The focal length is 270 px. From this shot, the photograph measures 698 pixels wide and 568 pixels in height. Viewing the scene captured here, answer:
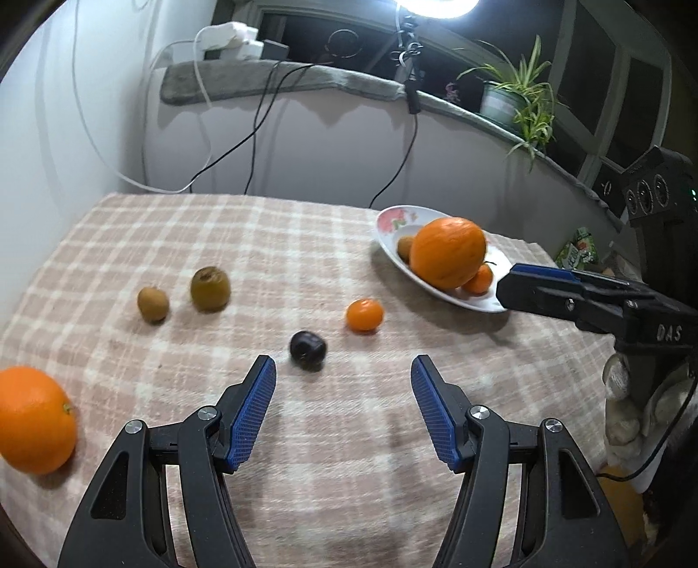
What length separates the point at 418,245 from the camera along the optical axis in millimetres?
228

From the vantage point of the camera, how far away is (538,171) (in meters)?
0.502

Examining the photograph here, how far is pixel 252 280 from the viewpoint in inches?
8.72

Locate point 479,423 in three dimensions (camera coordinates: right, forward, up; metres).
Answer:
(0.042, 0.069, -0.042)

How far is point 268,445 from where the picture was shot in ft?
0.420

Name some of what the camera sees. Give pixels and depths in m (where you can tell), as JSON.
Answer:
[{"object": "orange", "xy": [34, 426]}, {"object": "mandarin", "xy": [364, 314], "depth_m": 0.198}, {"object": "potted plant", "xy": [519, 105]}, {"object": "dark plum", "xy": [309, 349], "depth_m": 0.163}, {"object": "grey-covered sill", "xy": [305, 79], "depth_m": 0.340}, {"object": "green carton", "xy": [574, 253]}]

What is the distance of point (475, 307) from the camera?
208 mm

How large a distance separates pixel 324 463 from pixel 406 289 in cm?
17.8

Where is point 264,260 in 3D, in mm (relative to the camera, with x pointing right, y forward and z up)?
(-75, 243, 28)

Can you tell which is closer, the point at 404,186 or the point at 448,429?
the point at 448,429

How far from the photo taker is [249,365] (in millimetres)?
163

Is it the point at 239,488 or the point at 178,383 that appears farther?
the point at 178,383

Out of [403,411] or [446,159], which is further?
[446,159]

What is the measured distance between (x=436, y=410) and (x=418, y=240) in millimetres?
172

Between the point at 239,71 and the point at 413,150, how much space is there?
35.8 cm

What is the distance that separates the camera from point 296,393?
0.156m

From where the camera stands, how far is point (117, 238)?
8.47 inches

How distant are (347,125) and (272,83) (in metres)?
0.155
